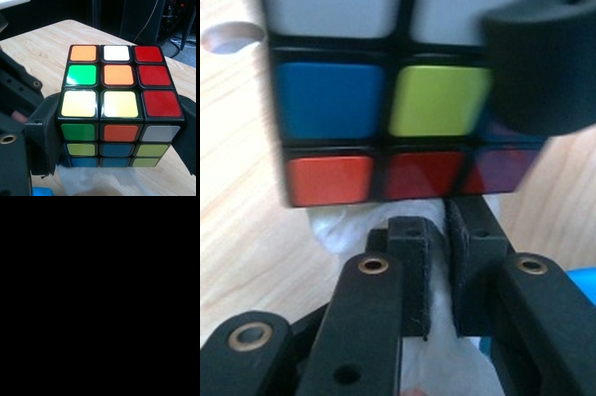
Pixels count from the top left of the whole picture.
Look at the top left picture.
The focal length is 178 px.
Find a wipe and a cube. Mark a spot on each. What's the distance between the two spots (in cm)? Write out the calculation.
Wipe: pixel (100, 180), depth ≈ 20.2 cm
Cube: pixel (117, 101), depth ≈ 7.5 cm
Gap across the image ≈ 9.4 cm
Depth gap = 20.2 − 7.5 = 12.7 cm
Distance = √(gap across the image² + depth gap²) = √(9.4² + 12.7²) = 15.8 cm
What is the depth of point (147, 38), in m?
1.511
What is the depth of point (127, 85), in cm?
8.1
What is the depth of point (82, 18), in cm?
149.6
